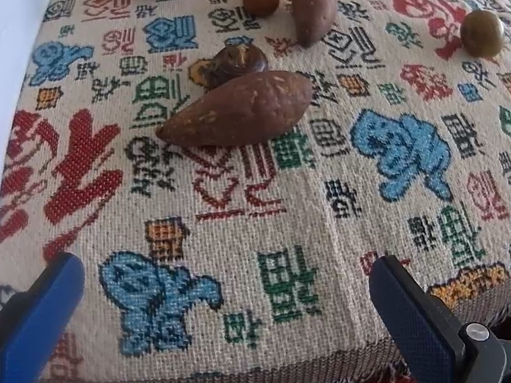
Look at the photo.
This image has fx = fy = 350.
**Question:** Viewing this photo the right way up, on which side of the brown-green round fruit at pixel x=482, y=33 does the dark brown fruit at pixel x=234, y=60 appear: left or right?
**Answer:** left

**Question:** After turning this image a quarter turn counterclockwise, is the brown-green round fruit at pixel x=482, y=33 below or above the dark brown fruit at pixel x=234, y=60?
**Answer:** above

